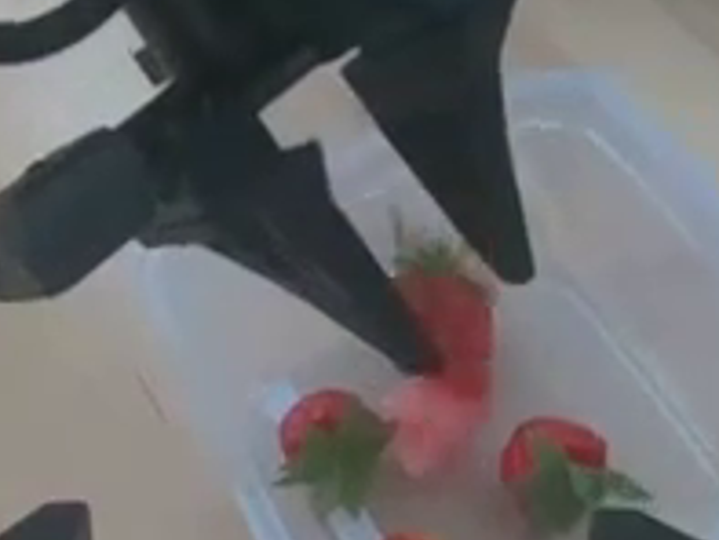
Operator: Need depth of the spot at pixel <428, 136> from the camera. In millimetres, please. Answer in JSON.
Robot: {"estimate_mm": 315}
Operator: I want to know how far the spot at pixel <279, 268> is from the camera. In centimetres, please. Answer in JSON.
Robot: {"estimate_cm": 29.3}
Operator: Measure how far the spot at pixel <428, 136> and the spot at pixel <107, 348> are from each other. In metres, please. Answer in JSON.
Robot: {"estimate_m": 0.168}
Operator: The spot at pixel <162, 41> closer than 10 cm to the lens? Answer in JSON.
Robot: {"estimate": false}
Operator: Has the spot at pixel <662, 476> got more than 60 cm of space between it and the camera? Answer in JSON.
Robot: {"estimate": false}
